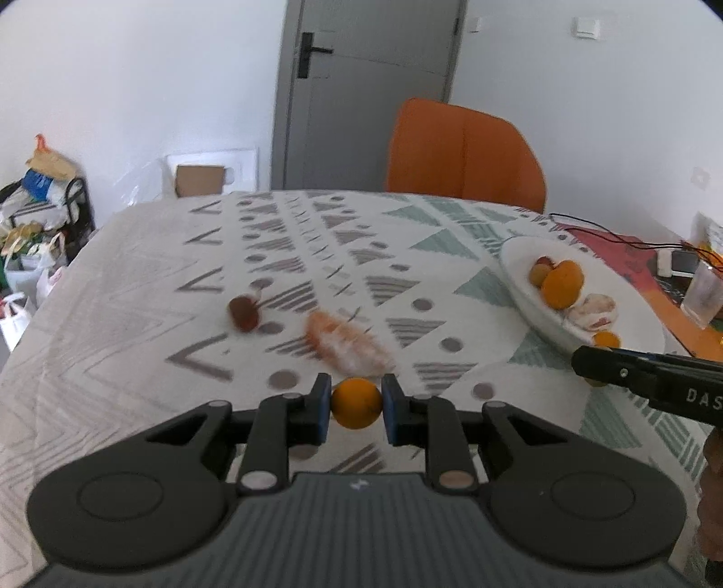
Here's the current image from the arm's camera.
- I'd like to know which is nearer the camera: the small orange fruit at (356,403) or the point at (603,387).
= small orange fruit at (356,403)
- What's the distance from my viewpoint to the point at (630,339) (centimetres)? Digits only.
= 26
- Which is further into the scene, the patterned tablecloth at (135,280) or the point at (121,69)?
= point at (121,69)
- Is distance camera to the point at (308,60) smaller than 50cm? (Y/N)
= N.
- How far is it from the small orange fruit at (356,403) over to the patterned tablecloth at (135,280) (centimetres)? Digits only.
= 24
